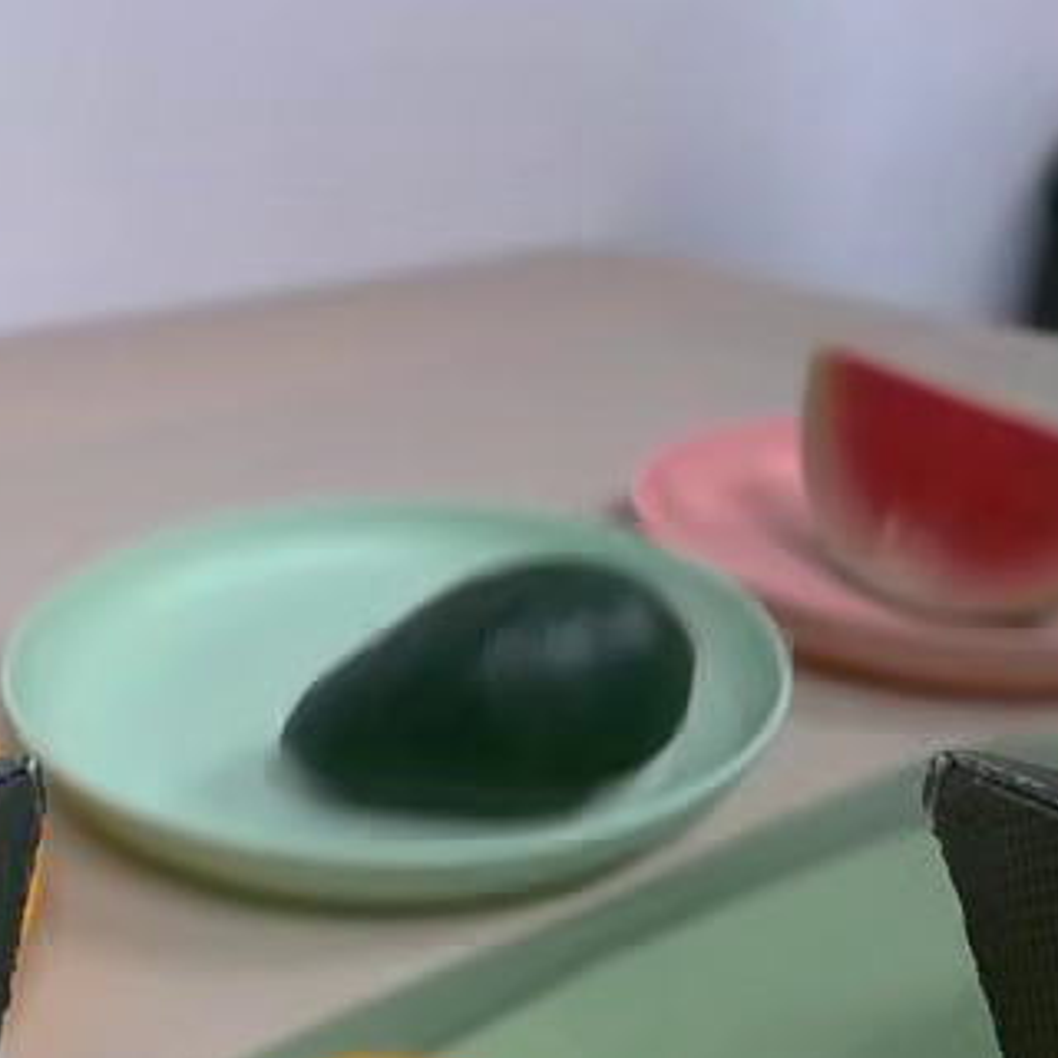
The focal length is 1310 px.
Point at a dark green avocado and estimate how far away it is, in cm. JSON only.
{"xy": [537, 682], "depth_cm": 27.9}
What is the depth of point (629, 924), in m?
0.261
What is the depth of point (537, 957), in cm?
25.2
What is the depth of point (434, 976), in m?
0.247
